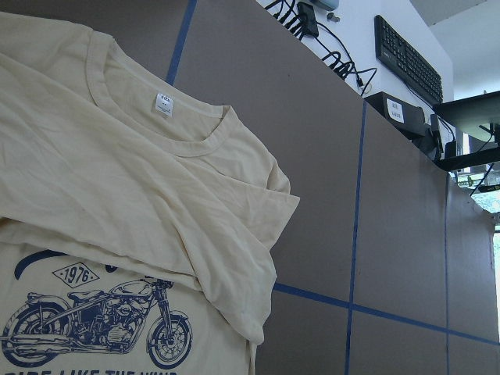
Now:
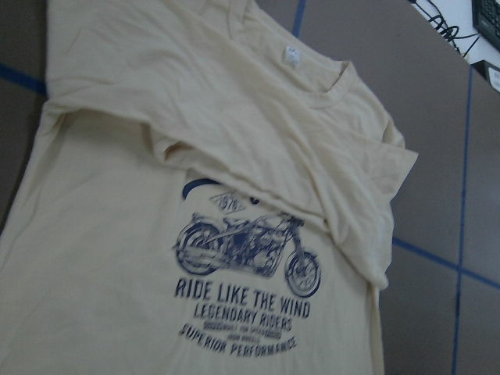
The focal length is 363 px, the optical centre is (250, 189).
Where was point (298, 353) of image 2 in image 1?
out of view
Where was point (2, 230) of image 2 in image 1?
out of view
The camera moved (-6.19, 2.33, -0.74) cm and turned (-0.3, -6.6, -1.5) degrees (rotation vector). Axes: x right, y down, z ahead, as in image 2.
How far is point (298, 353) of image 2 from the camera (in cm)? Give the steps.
Match in image 1: out of view, so can't triangulate
Depth ≈ 41.5 cm
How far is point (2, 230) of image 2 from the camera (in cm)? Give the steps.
Match in image 1: out of view, so can't triangulate
Depth ≈ 26.6 cm
